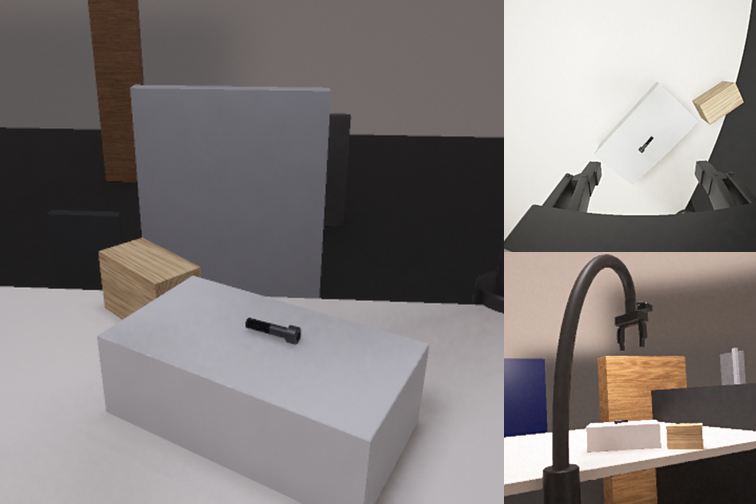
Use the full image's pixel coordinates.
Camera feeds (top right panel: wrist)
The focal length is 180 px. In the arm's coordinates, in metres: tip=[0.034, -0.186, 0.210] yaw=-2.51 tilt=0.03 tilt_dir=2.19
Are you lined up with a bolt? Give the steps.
Bolt: pixel (645, 145)
Where the gripper would land: (643, 111)
Error right in the picture ≈ 0.006 m
Error up in the picture ≈ -0.084 m
Picture right, in the arm's axes = (cos(yaw), sin(yaw)) = (cos(-2.51), sin(-2.51)) = (-0.807, -0.590)
Picture up, in the arm's axes = (-sin(yaw), cos(yaw)) = (0.590, -0.807)
Move = error right * picture right + error up * picture up = 0.006 * (-0.807, -0.590) + (-0.084) * (0.590, -0.807) = (-0.054, 0.064) m
New position = tip + move = (0.034, -0.186) + (-0.054, 0.064) = (-0.020, -0.122) m
Distance to move = sqrt((-0.054)^2 + 0.064^2) = 0.084 m
Lined up (within 0.02 m)? 0.084 >= 0.02, so no
